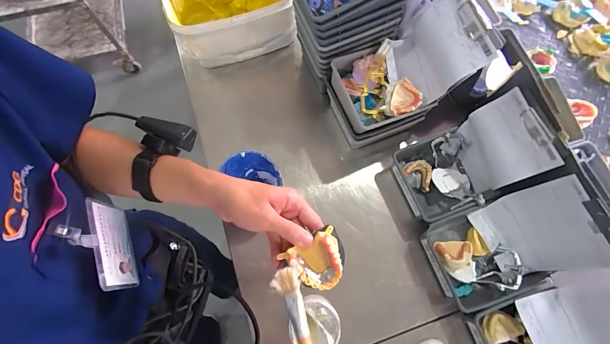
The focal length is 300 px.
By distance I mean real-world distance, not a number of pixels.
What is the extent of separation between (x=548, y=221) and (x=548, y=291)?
121 mm

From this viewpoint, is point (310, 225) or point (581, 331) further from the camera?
point (581, 331)

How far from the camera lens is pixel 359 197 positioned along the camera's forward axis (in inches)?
25.85

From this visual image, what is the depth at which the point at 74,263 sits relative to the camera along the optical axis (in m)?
0.299

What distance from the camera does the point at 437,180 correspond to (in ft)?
2.067

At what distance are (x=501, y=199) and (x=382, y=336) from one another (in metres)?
0.342

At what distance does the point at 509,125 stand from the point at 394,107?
201 millimetres

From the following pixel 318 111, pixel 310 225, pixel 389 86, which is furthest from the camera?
pixel 318 111

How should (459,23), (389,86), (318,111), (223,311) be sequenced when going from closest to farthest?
(459,23) < (389,86) < (318,111) < (223,311)

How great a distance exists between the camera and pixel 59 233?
0.280 metres

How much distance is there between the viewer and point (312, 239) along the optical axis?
34.1cm

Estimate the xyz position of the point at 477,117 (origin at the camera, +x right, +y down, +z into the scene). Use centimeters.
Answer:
(33.0, -10.4, 57.8)

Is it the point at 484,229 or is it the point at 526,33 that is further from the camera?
the point at 526,33

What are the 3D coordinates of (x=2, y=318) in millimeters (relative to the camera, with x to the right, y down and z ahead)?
(-234, 113, 234)

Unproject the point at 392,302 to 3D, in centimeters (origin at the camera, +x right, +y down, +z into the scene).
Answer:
(17.0, 25.4, 58.6)

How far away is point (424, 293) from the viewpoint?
0.592 meters

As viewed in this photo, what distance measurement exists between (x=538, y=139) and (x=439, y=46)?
22.8 centimetres

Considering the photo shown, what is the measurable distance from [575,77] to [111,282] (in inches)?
41.58

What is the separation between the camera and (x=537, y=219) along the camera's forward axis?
1.790ft

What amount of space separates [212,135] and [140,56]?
1.271m

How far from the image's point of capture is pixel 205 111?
77.7 centimetres

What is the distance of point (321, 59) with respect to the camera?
595mm

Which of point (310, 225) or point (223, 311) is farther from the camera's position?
point (223, 311)
